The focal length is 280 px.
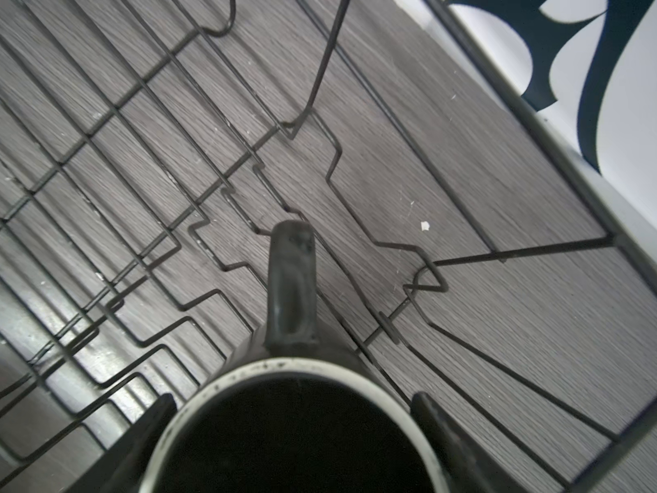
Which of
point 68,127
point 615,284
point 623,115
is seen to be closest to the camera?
point 68,127

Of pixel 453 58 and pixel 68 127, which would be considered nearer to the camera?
pixel 68 127

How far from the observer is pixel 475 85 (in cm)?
24.5

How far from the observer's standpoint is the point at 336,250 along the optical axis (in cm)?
21.8

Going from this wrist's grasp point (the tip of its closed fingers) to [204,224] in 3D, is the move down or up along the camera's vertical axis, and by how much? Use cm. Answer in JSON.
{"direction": "up", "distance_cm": 6.6}

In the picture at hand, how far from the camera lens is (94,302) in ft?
0.602

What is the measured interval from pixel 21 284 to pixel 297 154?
0.725 ft

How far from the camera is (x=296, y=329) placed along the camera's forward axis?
0.076m

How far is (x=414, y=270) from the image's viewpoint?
9.14 inches

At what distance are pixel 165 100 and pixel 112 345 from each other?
17.4 centimetres

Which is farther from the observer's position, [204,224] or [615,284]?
[615,284]

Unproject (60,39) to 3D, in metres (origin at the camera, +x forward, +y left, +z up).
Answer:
(0.176, 0.191, 0.139)

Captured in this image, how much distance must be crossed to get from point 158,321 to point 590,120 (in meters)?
0.367

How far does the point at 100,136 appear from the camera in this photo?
18.1 cm

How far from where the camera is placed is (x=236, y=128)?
0.651 feet

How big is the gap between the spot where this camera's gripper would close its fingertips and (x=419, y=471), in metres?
0.040

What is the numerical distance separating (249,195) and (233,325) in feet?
0.305

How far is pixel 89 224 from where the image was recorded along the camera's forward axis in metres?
0.181

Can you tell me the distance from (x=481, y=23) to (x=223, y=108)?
0.695 feet

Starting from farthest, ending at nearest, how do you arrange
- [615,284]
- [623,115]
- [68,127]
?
1. [615,284]
2. [623,115]
3. [68,127]

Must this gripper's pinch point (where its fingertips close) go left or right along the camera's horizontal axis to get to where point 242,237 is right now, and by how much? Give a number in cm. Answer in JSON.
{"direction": "left", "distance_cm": 5.4}

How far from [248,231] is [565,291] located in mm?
268

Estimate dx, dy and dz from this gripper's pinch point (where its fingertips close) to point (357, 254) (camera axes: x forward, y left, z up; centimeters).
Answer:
(12.8, -3.2, 4.5)

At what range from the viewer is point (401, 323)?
0.231 metres

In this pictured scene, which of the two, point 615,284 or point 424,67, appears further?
point 615,284

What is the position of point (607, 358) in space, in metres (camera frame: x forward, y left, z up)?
(0.265, -0.234, -0.088)

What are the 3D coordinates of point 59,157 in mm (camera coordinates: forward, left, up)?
(177, 193, 60)
